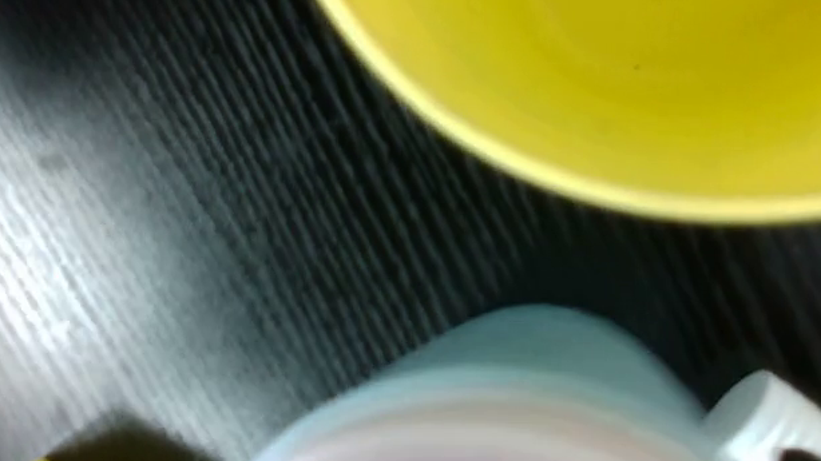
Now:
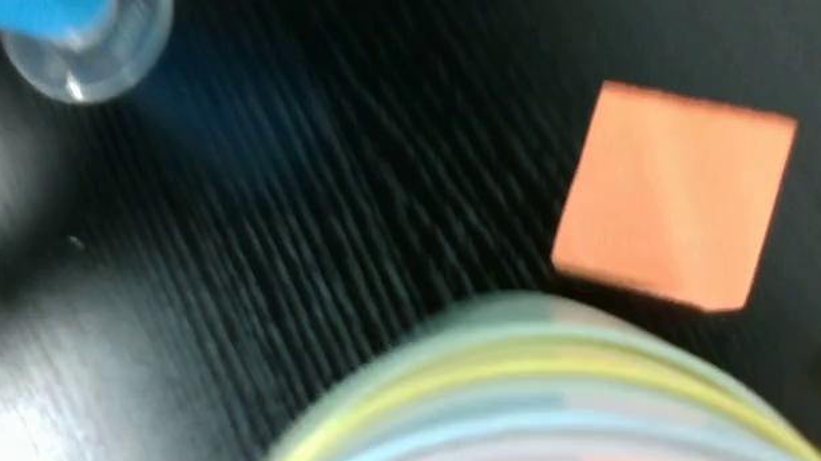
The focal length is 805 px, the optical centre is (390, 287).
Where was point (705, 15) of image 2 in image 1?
out of view
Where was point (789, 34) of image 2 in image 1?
out of view
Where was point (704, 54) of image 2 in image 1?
out of view
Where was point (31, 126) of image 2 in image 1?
out of view
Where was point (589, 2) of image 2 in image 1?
out of view
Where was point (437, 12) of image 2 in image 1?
out of view
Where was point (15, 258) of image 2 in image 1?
out of view
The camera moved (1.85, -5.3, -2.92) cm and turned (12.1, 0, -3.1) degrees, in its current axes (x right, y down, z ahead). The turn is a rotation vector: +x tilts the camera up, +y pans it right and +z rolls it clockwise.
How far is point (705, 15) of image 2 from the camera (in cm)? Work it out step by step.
In image 1: out of view, so can't triangulate
Depth by eye ≈ 20.0 cm
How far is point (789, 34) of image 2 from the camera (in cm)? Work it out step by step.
In image 1: out of view, so can't triangulate
Depth by eye ≈ 19.6 cm
